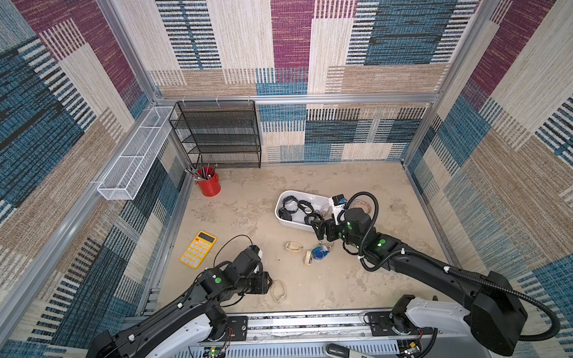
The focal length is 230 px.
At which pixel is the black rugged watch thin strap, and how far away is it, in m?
(290, 203), 1.068 m
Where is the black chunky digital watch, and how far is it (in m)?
(284, 214), 0.962 m
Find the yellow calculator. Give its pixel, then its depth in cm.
(198, 250), 91.5 cm
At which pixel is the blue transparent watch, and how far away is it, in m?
(319, 252), 0.854 m
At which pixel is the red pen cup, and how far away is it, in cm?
(211, 187), 110.3 cm
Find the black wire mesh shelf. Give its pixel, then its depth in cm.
(221, 133), 112.1 cm
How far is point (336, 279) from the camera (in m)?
0.855
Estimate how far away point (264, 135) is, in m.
1.127
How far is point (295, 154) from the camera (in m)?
1.226
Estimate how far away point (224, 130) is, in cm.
110.5
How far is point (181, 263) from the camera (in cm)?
89.3
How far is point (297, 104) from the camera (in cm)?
100.1
